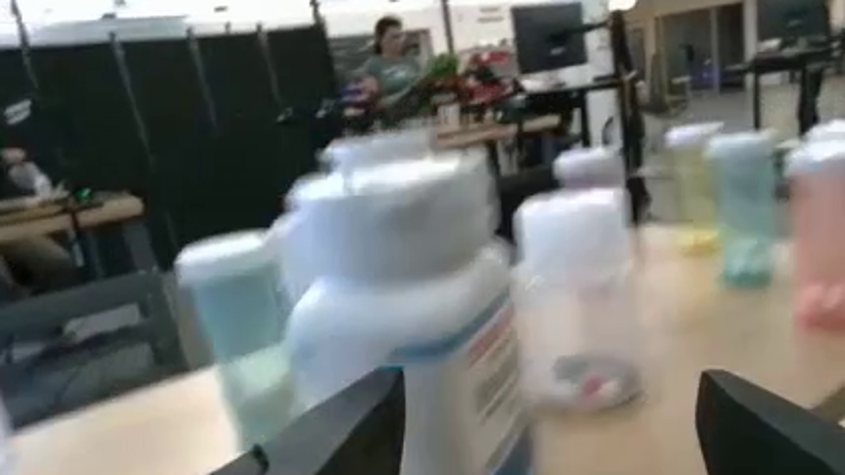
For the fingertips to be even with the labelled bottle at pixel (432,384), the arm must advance 0.008 meters.
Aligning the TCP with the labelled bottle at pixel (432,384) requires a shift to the left.
